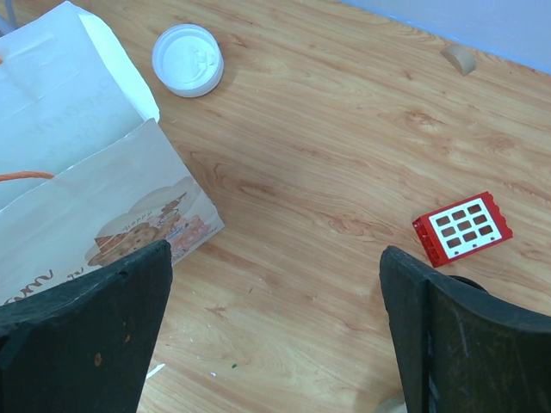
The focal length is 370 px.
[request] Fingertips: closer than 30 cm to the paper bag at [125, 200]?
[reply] yep
